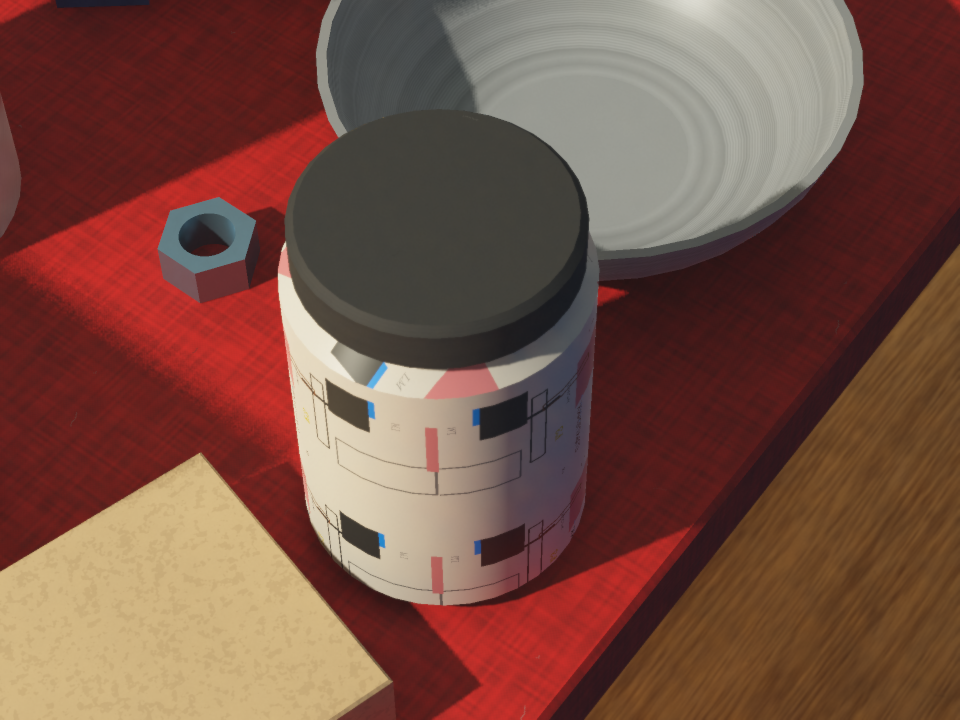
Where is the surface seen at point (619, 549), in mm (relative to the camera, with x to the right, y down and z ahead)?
(37, 50, 547)

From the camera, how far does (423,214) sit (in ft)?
1.528

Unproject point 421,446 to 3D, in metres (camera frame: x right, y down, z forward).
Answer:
(-0.013, 0.020, 0.474)

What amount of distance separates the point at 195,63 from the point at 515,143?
0.210 metres

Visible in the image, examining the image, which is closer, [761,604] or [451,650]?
[451,650]

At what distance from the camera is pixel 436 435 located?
18.51 inches

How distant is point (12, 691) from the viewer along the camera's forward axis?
49.8cm

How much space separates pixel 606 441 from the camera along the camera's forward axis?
56.8cm

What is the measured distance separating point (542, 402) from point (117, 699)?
126mm

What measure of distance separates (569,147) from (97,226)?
14.4cm

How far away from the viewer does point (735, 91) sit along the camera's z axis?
63.6cm

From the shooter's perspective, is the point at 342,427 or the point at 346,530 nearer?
the point at 342,427

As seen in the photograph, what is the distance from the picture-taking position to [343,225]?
0.464 m

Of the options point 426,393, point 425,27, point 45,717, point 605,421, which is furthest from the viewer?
point 425,27

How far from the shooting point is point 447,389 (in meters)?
0.459

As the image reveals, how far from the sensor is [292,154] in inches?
24.96

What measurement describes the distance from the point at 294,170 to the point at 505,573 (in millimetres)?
166

